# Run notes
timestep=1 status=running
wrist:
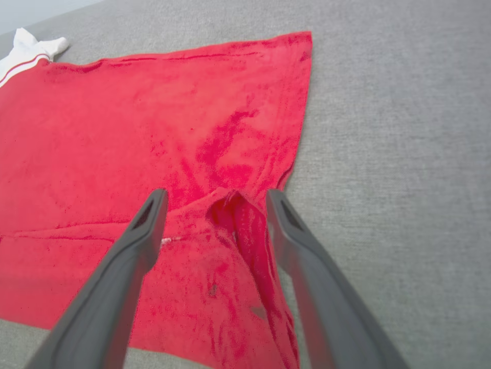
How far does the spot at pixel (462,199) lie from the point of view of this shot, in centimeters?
14.8 centimetres
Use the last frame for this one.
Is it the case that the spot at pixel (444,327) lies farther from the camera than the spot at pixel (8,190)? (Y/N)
N
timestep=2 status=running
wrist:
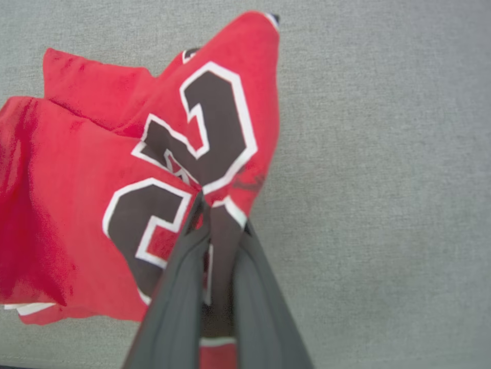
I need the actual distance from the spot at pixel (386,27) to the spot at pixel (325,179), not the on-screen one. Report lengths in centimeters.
14.3 centimetres
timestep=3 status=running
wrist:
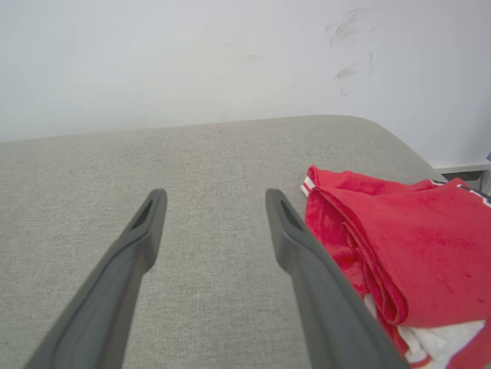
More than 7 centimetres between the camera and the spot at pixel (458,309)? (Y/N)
Y
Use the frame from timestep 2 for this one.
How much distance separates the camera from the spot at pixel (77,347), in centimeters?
16.7 centimetres
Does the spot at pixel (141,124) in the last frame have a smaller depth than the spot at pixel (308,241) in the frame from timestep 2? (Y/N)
N
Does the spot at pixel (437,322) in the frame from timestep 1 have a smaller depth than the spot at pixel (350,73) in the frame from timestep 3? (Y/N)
Y
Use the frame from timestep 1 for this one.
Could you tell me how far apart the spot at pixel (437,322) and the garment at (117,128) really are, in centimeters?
24.3 centimetres
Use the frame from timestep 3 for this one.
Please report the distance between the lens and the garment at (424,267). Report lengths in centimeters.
19.0 centimetres
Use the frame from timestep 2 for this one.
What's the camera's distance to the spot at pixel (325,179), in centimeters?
19.0 centimetres
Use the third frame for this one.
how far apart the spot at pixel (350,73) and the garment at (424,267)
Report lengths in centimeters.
52.1 centimetres
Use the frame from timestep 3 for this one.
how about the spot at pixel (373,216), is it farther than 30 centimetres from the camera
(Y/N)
N
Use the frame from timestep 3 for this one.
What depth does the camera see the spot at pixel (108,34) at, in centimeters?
46.7 centimetres
